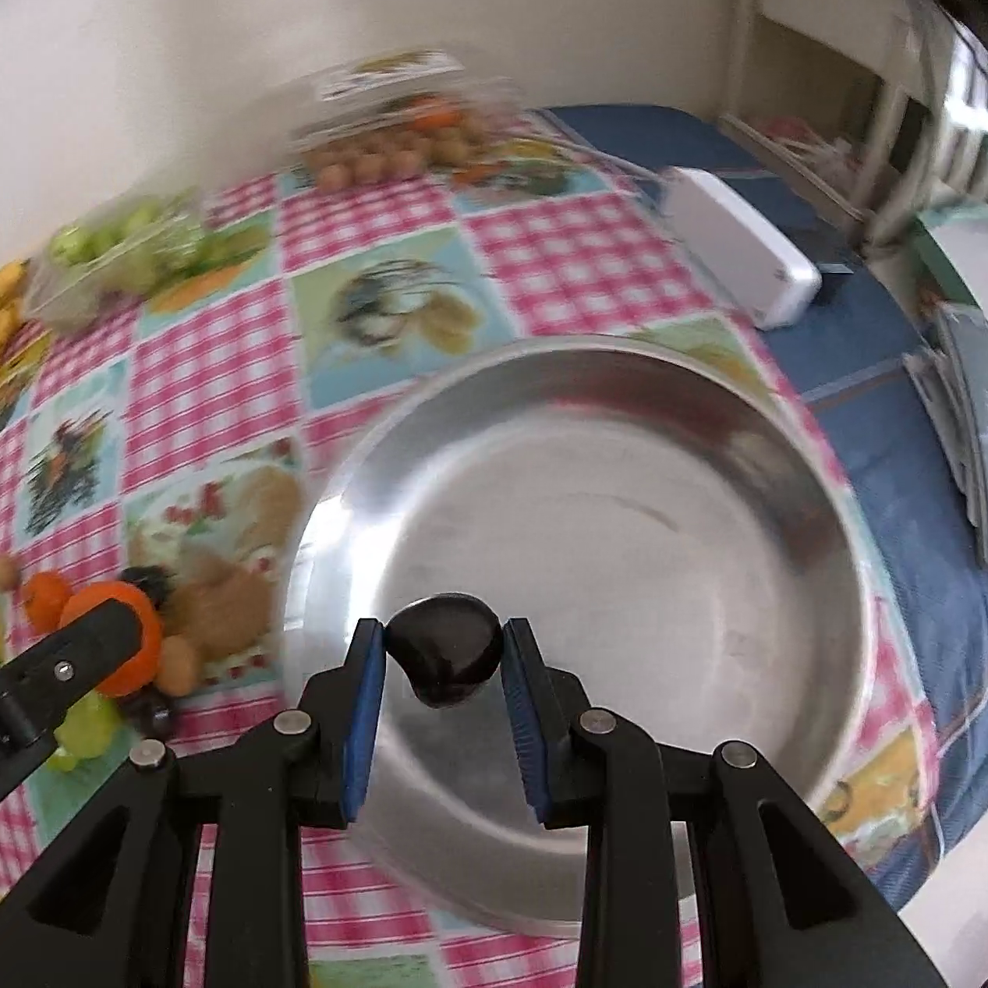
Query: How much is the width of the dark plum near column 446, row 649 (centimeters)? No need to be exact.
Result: About 3 centimeters
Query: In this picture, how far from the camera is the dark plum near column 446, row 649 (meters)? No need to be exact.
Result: About 0.11 meters
